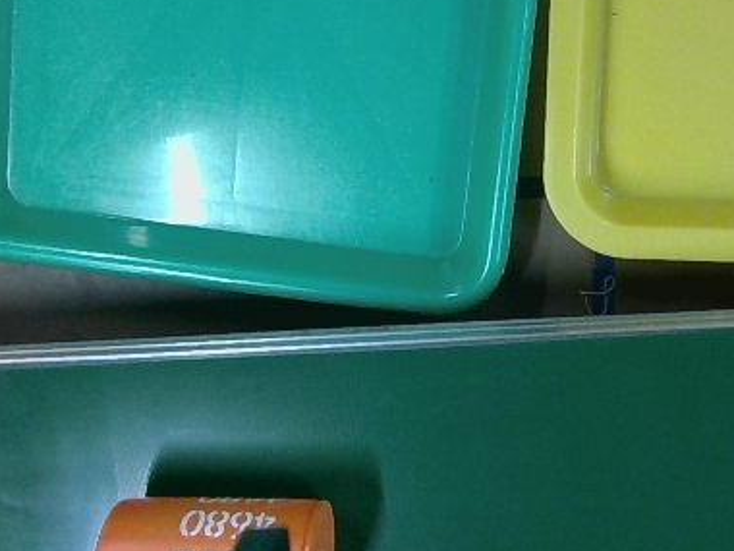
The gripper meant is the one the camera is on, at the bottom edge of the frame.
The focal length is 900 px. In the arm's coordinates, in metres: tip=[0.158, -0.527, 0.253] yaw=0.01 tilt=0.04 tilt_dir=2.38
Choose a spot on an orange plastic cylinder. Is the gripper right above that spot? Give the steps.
Orange plastic cylinder: pixel (165, 548)
Going straight down, the gripper lands at: (537, 321)
Gap right in the image ≈ -0.138 m
Gap up in the image ≈ -0.074 m
Image right, in the arm's axes = (cos(yaw), sin(yaw)) = (cos(0.01), sin(0.01)) = (1.000, 0.010)
Image up, in the arm's axes = (-sin(yaw), cos(yaw)) = (-0.010, 1.000)
Move = gap right × image right + gap up × image up = -0.138 × (1.000, 0.010) + (-0.074) × (-0.010, 1.000) = (-0.137, -0.075) m
Target = tip + move = (0.158, -0.527) + (-0.137, -0.075) = (0.021, -0.602) m
Length of the move = √((-0.137)² + (-0.075)²) = 0.156 m
Lined up (within 0.02 m)? 0.156 ≥ 0.02, so no
